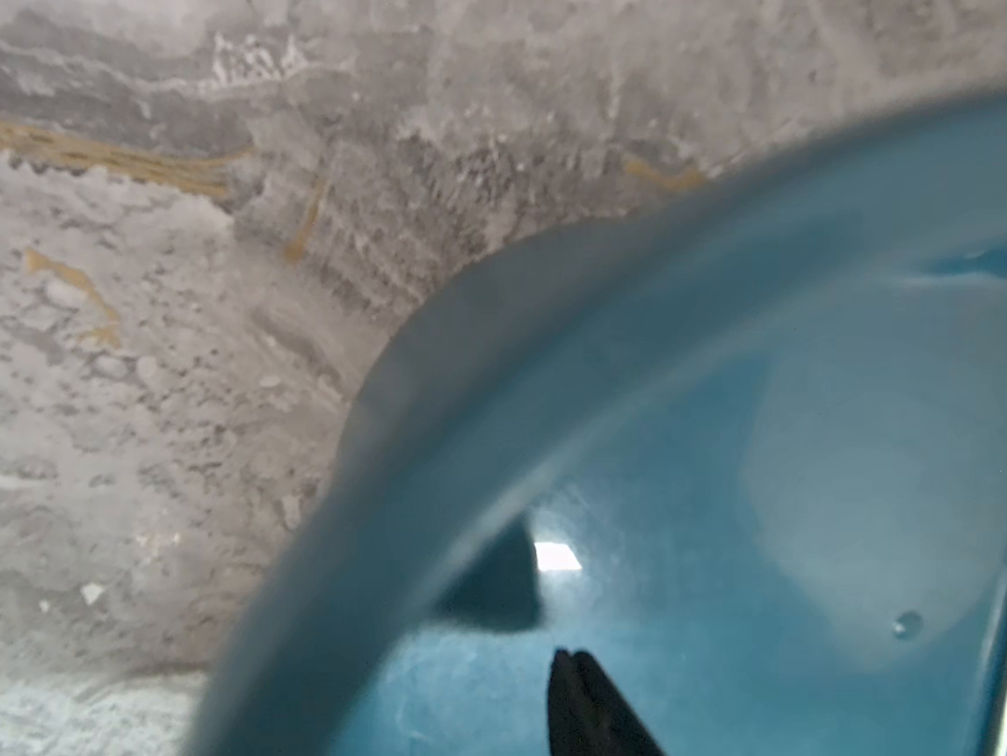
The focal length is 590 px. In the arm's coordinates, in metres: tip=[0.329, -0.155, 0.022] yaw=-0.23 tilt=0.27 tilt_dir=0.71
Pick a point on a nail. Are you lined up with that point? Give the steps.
Nail: pixel (1001, 729)
Spot straight below the gripper: (430, 665)
Error right in the image ~ 0.119 m
Error up in the image ~ -0.032 m
Image right, in the arm's axes = (cos(yaw), sin(yaw)) = (cos(-0.23), sin(-0.23)) = (0.974, -0.228)
Image up, in the arm's axes = (-sin(yaw), cos(yaw)) = (0.228, 0.974)
Move = error right * image right + error up * image up = 0.119 * (0.974, -0.228) + (-0.032) * (0.228, 0.974) = (0.109, -0.058) m
New position = tip + move = (0.329, -0.155) + (0.109, -0.058) = (0.438, -0.213) m
Length of the move = sqrt(0.109**2 + (-0.058)**2) = 0.123 m
Lined up (within 0.02 m)? 0.123 >= 0.02, so no
